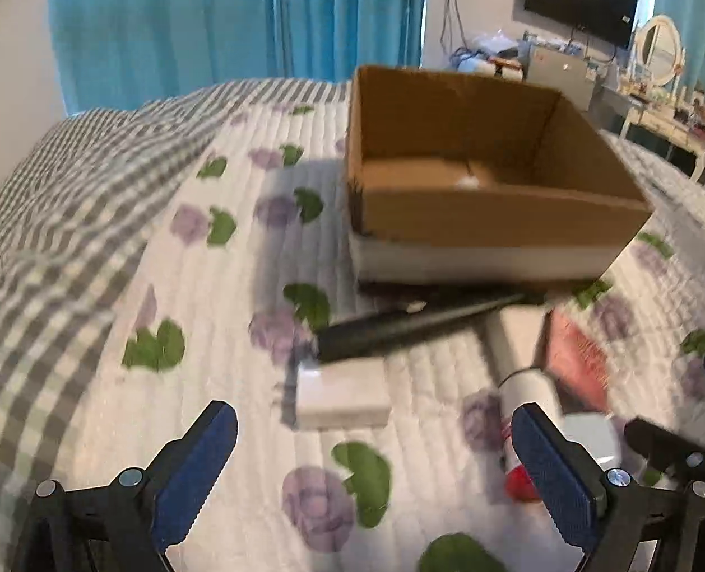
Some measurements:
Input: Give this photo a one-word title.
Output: Bedroom
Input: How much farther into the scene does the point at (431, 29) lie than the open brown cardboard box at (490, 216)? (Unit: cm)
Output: 140.1
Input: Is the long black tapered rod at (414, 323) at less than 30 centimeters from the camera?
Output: yes
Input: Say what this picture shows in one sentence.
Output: An open cardboard box sits on a bed with a floral quilt, with a black rod-like object, a small white block and a few other small items in front of it.
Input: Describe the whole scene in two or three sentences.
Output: A gripper with dark blue pads reaches over a bed covered with a white quilt printed with purple flowers and green leaves, beside gray-and-white checkered fabric. An open brown box stands on the quilt, with a long black object, a white block and several small red and white items near it. Behind the bed are blue curtains, a dark screen on the wall, and a white dressing table with an oval mirror.
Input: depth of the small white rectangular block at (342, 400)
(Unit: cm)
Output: 18.4
